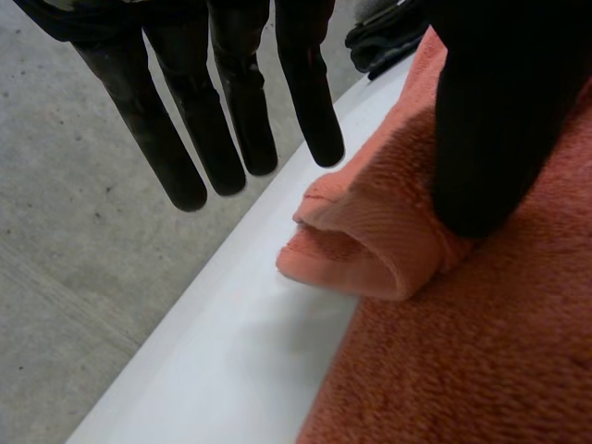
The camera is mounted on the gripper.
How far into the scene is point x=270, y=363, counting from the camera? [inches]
6.9in.
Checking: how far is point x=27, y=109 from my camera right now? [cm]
45.8cm.
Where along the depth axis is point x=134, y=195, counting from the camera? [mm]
506mm.
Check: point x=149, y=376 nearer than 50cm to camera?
Yes.
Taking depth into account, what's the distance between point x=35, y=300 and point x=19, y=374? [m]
0.078m.
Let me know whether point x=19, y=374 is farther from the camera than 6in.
Yes.
